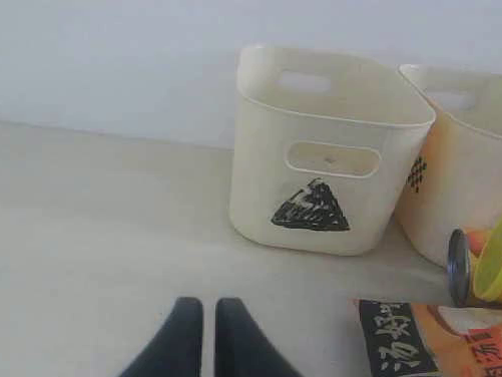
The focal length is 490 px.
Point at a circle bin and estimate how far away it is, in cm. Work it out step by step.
Location: (333, 125)
Endpoints: (236, 141), (411, 163)
Size in the image = sqrt((411 - 236)^2 + (163 - 141)^2) = 176 px
Physical size: about 15.0 cm
Depth = focal length * physical size / size in the image = 490 * 15.0 / 176 = 41.8 cm
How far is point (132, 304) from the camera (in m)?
0.39
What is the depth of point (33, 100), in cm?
64.9
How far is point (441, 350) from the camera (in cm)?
29.5
